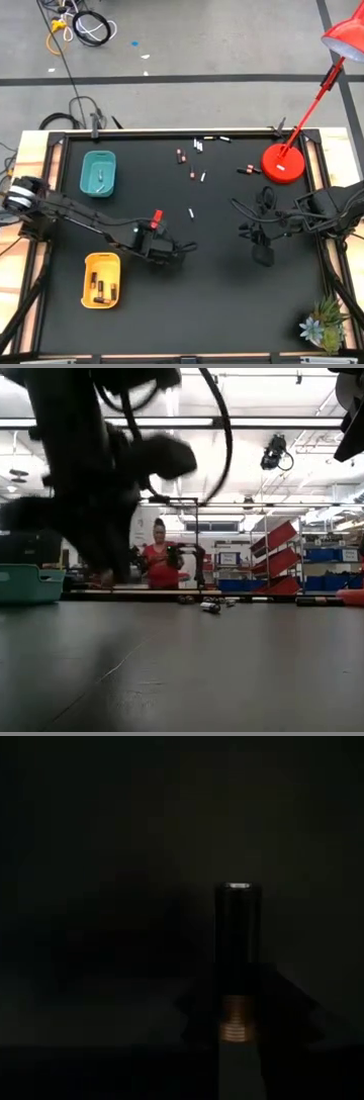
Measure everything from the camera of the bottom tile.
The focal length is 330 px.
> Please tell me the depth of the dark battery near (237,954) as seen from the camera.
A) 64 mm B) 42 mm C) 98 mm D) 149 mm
C) 98 mm
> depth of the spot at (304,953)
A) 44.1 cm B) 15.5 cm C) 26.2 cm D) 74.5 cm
B) 15.5 cm
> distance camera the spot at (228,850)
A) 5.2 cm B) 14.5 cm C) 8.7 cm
B) 14.5 cm
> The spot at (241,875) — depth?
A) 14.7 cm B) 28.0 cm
A) 14.7 cm
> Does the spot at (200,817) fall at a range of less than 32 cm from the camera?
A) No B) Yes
B) Yes
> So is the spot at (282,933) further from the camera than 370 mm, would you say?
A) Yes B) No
B) No
